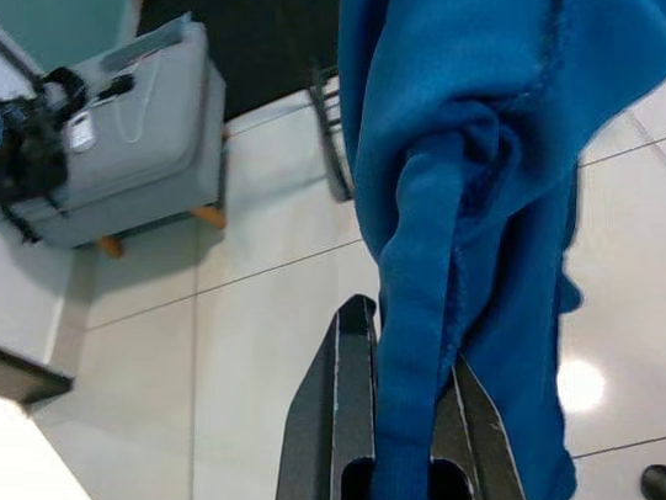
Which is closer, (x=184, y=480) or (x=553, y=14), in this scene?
(x=553, y=14)

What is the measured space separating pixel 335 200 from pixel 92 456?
0.725 meters

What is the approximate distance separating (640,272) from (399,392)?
0.967 m

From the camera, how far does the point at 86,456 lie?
99.4 cm

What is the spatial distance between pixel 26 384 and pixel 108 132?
0.547 m

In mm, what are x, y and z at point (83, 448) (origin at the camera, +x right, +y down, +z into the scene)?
(-502, 399, 1004)

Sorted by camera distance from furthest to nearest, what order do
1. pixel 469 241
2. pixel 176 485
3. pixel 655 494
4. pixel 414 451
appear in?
pixel 176 485, pixel 655 494, pixel 469 241, pixel 414 451

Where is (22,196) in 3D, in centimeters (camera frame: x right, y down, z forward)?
(-59.3, -10.3, 95.4)

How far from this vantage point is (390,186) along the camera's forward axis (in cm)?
8.6

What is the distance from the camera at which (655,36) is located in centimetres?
8.3

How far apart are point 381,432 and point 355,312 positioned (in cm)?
2.8

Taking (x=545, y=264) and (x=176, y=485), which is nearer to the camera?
(x=545, y=264)

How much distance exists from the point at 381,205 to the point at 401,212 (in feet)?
0.047

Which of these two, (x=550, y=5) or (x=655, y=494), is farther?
(x=655, y=494)

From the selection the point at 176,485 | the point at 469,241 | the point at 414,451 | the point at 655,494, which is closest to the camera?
the point at 414,451

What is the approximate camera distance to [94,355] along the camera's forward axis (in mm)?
1121

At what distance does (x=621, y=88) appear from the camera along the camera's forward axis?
0.087 metres

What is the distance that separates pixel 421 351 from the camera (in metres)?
0.069

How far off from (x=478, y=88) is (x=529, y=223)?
0.035m

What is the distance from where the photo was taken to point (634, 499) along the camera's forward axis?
0.698 metres

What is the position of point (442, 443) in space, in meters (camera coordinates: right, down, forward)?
(0.015, 0.026, 0.068)

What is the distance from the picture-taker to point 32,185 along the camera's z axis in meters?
0.942

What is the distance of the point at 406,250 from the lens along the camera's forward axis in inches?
2.82
